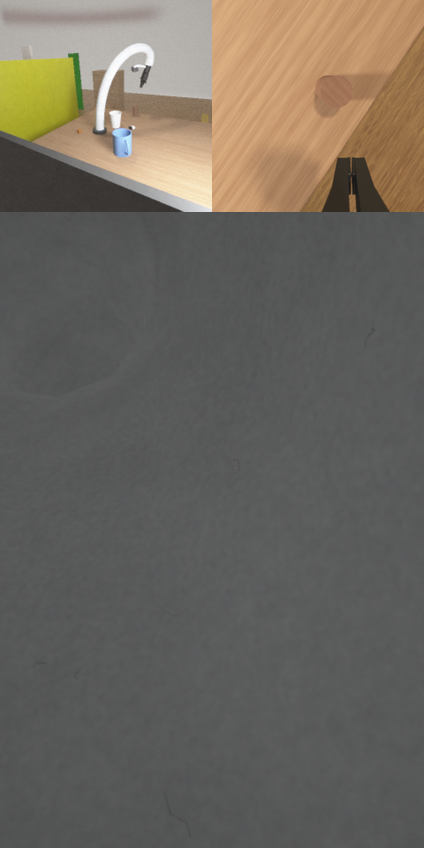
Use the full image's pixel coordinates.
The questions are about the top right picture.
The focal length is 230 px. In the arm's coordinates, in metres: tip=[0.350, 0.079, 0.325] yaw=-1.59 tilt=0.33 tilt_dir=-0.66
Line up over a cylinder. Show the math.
Cylinder: pixel (334, 90)
Going straight down, the gripper lands at: (316, 109)
Error right in the image ≈ 0.015 m
Error up in the image ≈ 0.033 m
Image right, in the arm's axes = (cos(yaw), sin(yaw)) = (cos(-1.59), sin(-1.59)) = (-0.019, -1.000)
Image up, in the arm's axes = (-sin(yaw), cos(yaw)) = (1.000, -0.019)
Move = error right × image right + error up × image up = 0.015 × (-0.019, -1.000) + 0.033 × (1.000, -0.019) = (0.033, -0.016) m
Target = tip + move = (0.350, 0.079) + (0.033, -0.016) = (0.383, 0.063) m
Length of the move = √(0.033² + (-0.016)²) = 0.037 m
Lined up before moving (within 0.02 m)? 0.037 ≥ 0.02, so no
